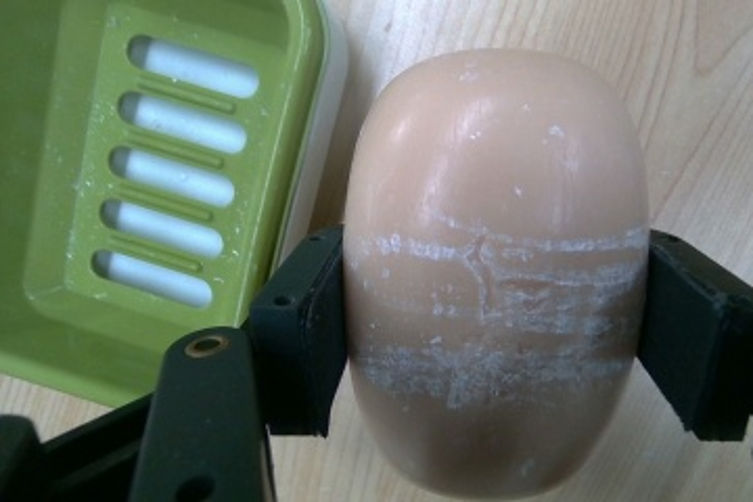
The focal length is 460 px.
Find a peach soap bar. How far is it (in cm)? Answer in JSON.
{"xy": [496, 260], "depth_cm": 6.8}
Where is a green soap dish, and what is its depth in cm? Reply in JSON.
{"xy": [70, 210], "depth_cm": 14.6}
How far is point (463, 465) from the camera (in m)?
0.078
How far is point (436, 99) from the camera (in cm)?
7.2
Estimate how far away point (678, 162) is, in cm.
14.2
